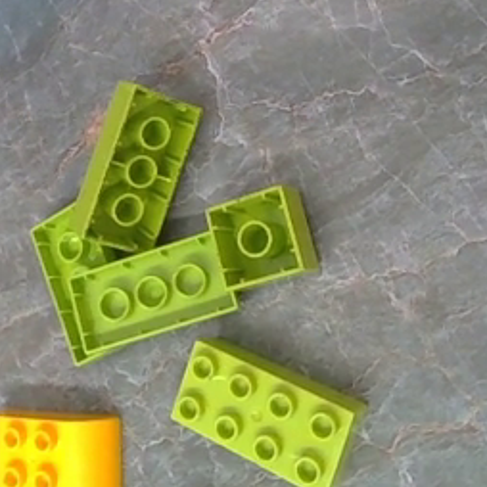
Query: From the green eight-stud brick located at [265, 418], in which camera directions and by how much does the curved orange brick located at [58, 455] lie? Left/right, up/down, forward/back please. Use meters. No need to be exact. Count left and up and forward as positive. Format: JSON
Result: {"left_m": 0.08, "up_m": -0.03, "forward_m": 0.04}
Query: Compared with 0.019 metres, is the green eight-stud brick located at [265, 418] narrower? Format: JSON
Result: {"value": false}
